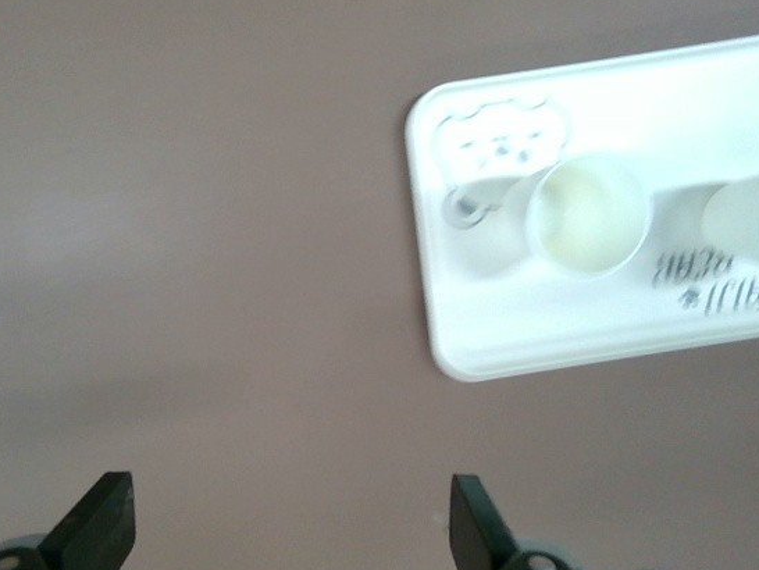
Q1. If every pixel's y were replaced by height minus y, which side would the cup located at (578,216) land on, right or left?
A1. Right

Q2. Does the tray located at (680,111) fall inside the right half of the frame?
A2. Yes

